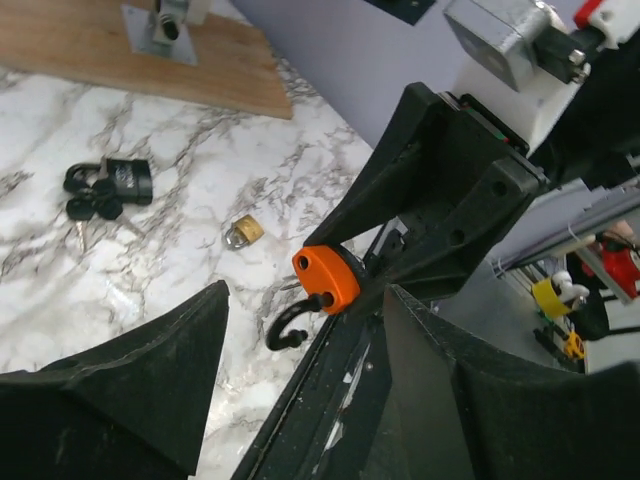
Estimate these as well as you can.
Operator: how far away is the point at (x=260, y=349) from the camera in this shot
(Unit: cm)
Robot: 48.6 cm
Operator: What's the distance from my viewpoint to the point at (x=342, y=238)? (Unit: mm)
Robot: 264 mm
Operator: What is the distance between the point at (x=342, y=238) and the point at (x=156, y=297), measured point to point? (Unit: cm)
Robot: 27.6 cm
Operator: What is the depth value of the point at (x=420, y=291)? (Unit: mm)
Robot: 242 mm
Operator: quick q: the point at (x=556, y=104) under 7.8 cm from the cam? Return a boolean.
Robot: False
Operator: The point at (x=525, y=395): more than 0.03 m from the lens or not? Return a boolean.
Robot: True
